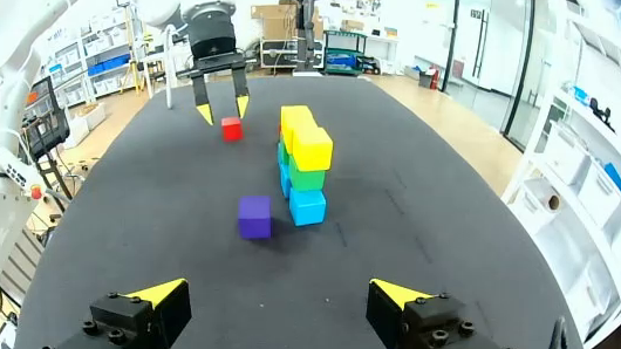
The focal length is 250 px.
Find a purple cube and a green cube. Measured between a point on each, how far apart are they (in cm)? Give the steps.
Purple cube: at (254, 207), depth ≈ 23.4 cm
Green cube: at (301, 180), depth ≈ 24.0 cm
Difference across the image ≈ 5.2 cm
Depth difference = 24.0 − 23.4 = 0.6 cm
Distance = √(difference across the image² + depth difference²) = √(5.2² + 0.6²) = 5.2 cm
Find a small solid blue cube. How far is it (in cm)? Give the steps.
Pixel: (307, 204)
Opposite edges: (308, 191), (308, 224)
Apparent size = 224 − 191 = 33 px
Real size ≈ 3.4 cm
Distance = focal length × real size / apparent size = 250 × 3.4 / 33 = 25.8 cm
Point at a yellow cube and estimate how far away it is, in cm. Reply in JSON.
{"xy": [312, 143], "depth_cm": 21.3}
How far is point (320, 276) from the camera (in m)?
0.212
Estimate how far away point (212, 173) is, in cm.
32.6
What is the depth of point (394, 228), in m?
0.254
